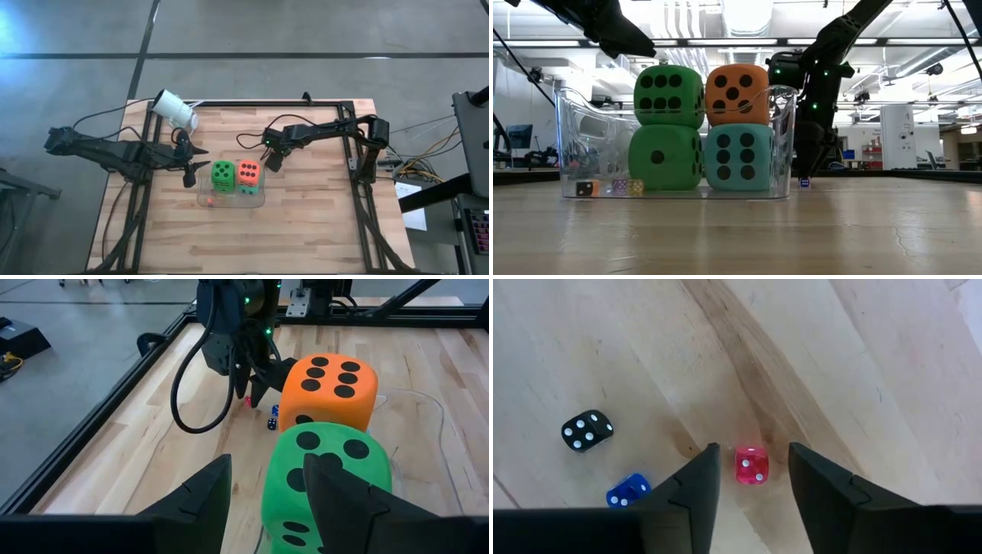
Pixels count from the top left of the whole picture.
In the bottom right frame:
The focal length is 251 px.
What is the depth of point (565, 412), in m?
0.111
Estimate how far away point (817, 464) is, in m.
0.082
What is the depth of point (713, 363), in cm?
11.1
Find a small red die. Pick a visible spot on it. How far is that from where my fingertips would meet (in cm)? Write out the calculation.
Where the fingertips would meet: pixel (758, 459), depth ≈ 10.9 cm
Small red die: pixel (752, 466), depth ≈ 10.4 cm
Ahead = object depth - fingertip depth = 10.4 - 10.9 = -0.5 cm
Right of the fingertips ≈ -0.3 cm
Down from the fingertips ≈ 0.2 cm
Distance = √(ahead² + right² + down²) = √((-0.5)² + (-0.3)² + 0.2²) = 0.6 cm
